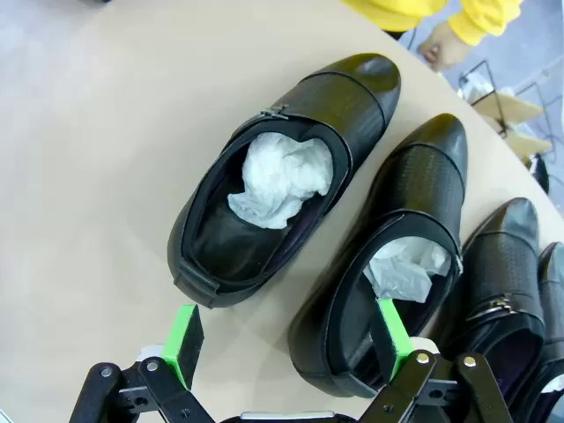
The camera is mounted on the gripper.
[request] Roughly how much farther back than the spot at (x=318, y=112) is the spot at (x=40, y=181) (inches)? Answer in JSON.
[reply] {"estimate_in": 1.2}
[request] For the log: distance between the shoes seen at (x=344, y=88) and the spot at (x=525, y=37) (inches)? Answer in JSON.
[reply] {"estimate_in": 101.3}
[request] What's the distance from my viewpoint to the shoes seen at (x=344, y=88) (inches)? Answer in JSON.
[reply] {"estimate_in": 9.4}
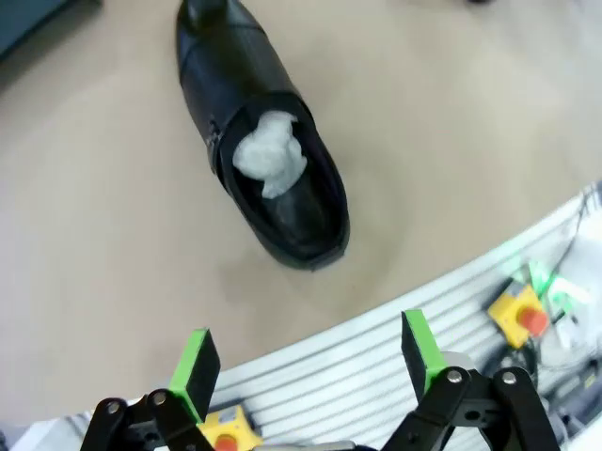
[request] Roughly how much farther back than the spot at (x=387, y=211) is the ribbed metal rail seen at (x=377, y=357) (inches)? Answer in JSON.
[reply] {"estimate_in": 6.5}
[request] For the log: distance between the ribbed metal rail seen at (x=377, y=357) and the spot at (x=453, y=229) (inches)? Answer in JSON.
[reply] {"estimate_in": 10.0}
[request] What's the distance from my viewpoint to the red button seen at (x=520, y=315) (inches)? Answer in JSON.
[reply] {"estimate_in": 17.1}
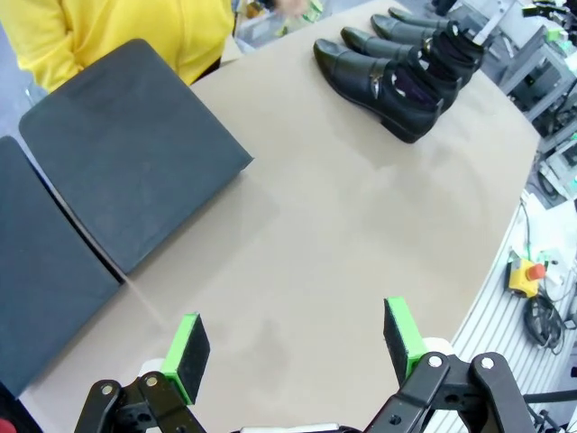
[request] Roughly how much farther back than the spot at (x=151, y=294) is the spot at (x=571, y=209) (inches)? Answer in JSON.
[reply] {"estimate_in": 8.9}
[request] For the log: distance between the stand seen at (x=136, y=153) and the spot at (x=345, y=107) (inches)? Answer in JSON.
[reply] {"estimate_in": 14.6}
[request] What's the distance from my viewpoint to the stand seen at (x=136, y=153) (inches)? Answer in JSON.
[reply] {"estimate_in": 14.1}
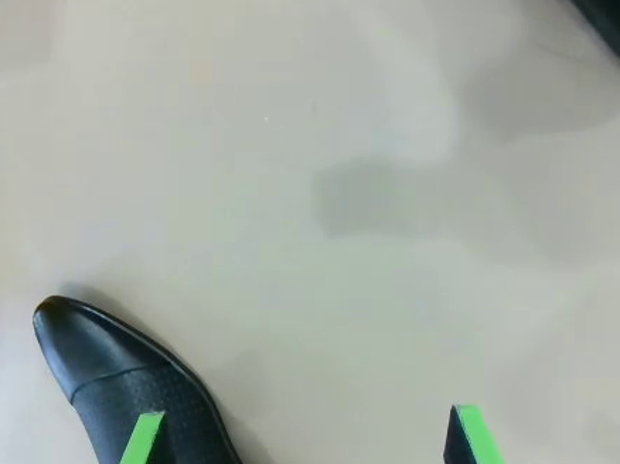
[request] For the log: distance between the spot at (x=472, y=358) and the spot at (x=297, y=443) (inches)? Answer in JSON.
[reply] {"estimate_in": 5.4}
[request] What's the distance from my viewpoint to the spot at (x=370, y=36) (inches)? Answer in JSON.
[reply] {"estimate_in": 9.6}
